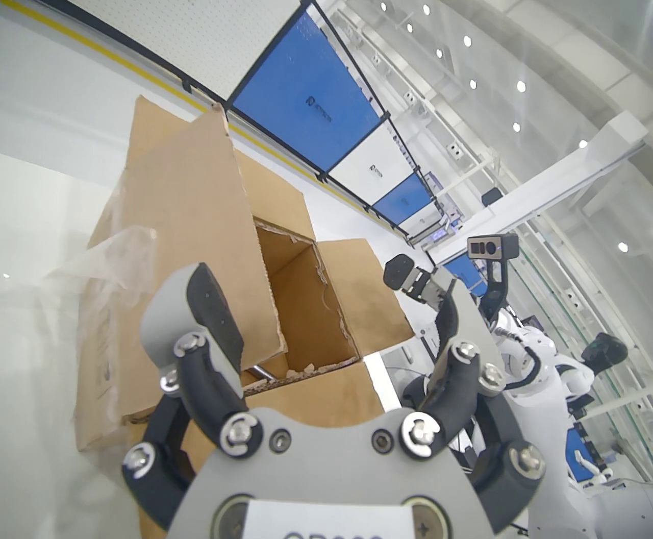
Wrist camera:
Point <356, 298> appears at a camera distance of 0.46 m.
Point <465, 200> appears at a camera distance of 7.97 m.
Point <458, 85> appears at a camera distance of 8.02 m.
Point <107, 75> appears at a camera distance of 1.30 m.
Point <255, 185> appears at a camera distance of 0.40 m.
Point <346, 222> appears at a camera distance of 3.37 m.
